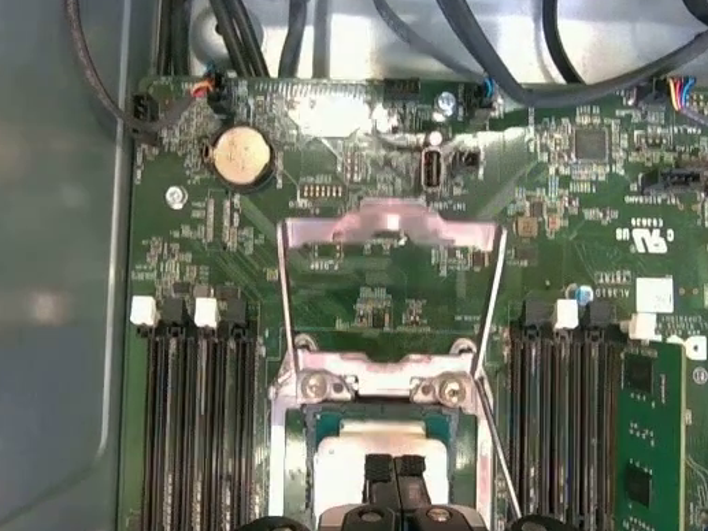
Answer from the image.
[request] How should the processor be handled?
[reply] Gently, by its edges.
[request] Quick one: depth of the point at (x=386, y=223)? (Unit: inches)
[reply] 7.4 inches
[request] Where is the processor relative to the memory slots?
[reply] The processor is between the two banks of memory slots.
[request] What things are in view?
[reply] A motherboard with a processor, an open metal socket frame, memory slots, a memory module, a round battery, cables and gripper tips.
